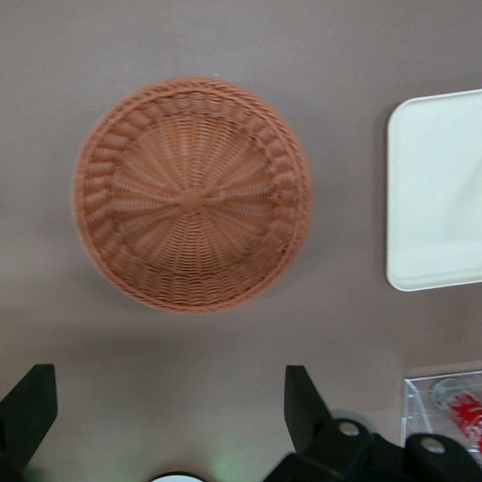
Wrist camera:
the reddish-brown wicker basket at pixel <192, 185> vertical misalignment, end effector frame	7 centimeters up
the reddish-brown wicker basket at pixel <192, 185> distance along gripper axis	37 centimeters
